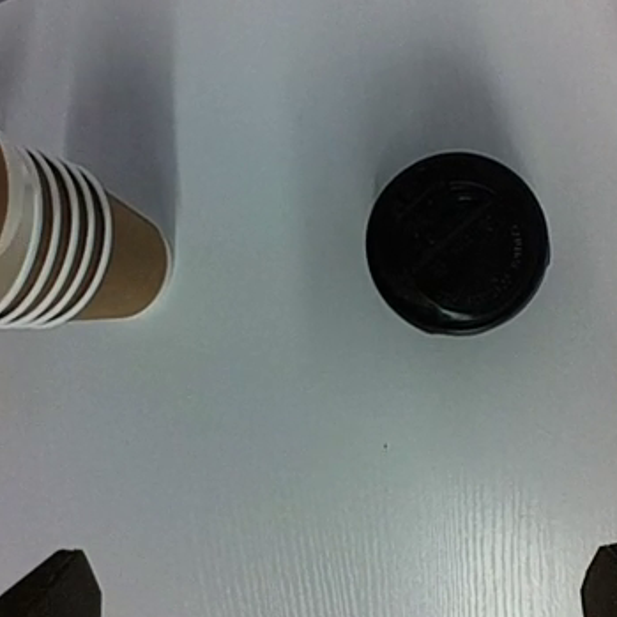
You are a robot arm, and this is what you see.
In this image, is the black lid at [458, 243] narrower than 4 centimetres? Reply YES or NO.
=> NO
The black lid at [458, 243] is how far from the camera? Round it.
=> Approx. 11 inches
